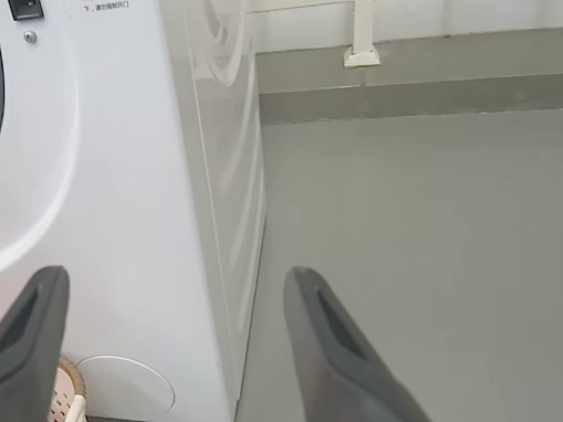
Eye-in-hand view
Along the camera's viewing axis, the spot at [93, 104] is 34 centimetres out.
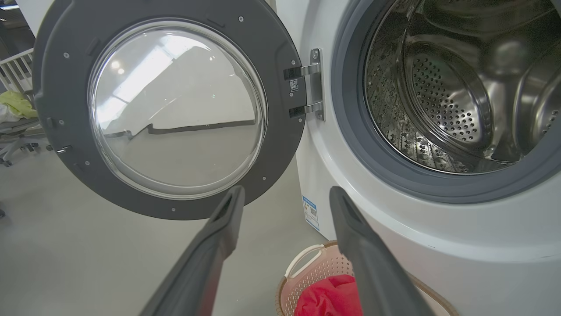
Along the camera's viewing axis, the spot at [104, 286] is 59 centimetres out.
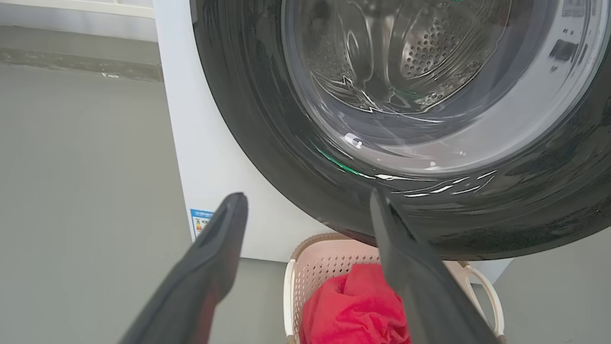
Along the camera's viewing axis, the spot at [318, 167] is 40 centimetres out.
